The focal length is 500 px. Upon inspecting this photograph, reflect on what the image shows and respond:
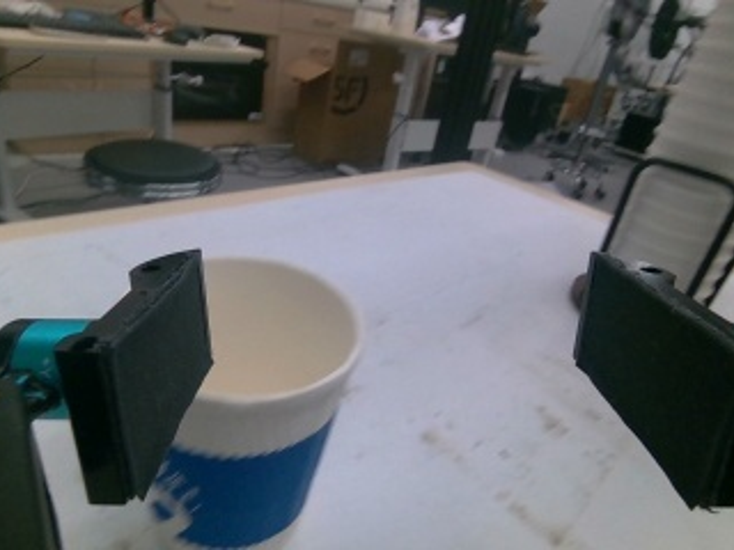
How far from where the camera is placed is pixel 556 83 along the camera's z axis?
456.8cm

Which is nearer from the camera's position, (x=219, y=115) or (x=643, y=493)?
(x=643, y=493)

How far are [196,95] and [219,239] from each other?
246.5 centimetres

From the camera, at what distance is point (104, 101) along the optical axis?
1697 mm

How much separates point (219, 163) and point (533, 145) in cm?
354.9

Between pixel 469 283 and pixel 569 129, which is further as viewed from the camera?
pixel 569 129

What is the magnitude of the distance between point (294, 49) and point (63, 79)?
4.235 ft

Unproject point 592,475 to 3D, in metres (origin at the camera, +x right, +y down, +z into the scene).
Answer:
(0.112, 0.100, 0.250)

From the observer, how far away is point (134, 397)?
6.9 cm

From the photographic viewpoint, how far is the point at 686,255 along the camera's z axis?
1.144 feet

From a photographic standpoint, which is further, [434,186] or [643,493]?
[434,186]

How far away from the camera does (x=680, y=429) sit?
7.6 centimetres

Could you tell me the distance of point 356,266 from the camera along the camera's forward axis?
1.325 feet

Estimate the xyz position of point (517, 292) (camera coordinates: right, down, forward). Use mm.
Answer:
(123, 14, 413)

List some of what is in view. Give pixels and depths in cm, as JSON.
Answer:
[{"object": "cup", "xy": [258, 402], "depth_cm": 12.6}]

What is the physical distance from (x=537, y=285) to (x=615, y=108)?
4641 millimetres

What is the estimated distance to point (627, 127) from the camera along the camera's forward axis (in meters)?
4.220

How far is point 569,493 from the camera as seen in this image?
23.8 cm
